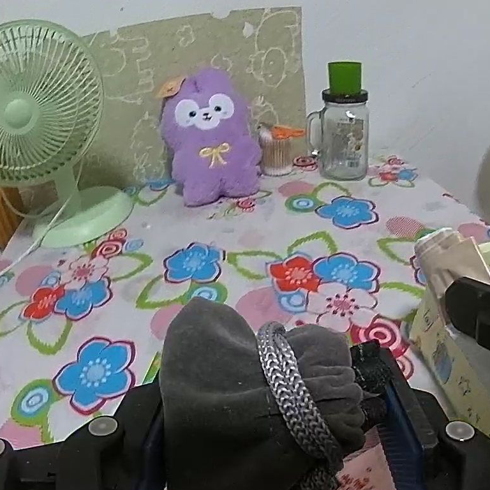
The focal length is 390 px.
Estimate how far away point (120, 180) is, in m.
0.675
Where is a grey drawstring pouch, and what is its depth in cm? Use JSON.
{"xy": [233, 457], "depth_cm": 7.9}
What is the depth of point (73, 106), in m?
0.406
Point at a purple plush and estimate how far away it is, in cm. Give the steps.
Pixel: (204, 122)
Endpoints: (169, 146), (247, 126)
Span in pixels = √((247 - 169)² + (146 - 126)²) = 81 px
Physical span ≈ 12.5 cm
Depth = focal length · physical span / span in pixels = 390 · 12.5 / 81 = 60.2 cm
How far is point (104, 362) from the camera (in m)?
0.332
